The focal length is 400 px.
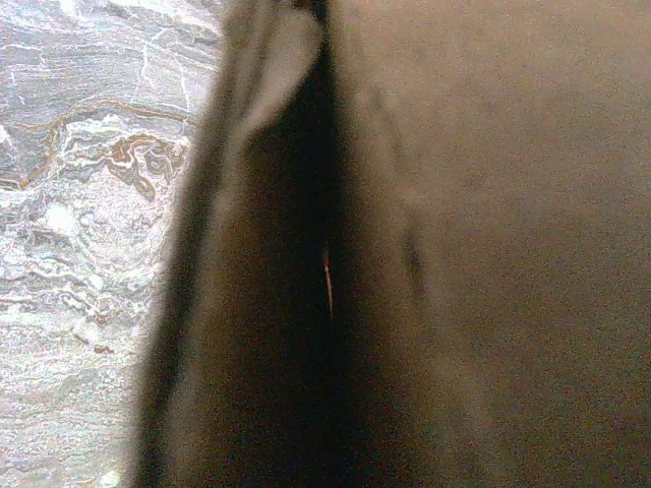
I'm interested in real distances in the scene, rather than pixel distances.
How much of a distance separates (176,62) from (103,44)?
0.05 meters

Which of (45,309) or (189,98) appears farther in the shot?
(189,98)

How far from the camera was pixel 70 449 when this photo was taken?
0.25 meters

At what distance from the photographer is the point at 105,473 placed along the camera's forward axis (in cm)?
25.3

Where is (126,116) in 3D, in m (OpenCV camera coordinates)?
(-0.149, -0.094, 0.289)

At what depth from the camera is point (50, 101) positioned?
269 millimetres

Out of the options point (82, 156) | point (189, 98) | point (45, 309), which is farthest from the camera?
point (189, 98)

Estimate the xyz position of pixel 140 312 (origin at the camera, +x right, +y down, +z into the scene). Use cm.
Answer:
(-13.2, 4.7, 27.6)

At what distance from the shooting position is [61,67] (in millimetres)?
275

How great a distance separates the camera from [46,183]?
0.859 feet

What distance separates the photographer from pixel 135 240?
0.28m

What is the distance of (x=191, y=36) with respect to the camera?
320 mm

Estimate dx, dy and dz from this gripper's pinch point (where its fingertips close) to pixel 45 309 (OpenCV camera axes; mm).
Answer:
(-183, 6, 159)

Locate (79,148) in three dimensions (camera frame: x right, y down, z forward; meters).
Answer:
(-0.173, -0.066, 0.273)

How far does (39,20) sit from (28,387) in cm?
24.5

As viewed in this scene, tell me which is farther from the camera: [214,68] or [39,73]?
[214,68]

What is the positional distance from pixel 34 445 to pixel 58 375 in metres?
0.04

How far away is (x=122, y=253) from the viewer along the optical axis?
0.904 ft

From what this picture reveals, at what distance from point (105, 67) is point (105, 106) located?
3.0cm

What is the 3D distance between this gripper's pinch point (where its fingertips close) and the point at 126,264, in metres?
0.23

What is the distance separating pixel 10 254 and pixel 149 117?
0.426 ft

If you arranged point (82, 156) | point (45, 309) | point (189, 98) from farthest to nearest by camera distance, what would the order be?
point (189, 98) → point (82, 156) → point (45, 309)

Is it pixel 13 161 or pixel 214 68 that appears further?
pixel 214 68

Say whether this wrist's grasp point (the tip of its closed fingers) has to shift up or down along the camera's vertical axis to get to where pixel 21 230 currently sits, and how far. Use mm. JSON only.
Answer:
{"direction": "up", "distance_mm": 44}

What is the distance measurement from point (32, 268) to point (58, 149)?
8.1cm

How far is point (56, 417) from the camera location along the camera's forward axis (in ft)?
0.81
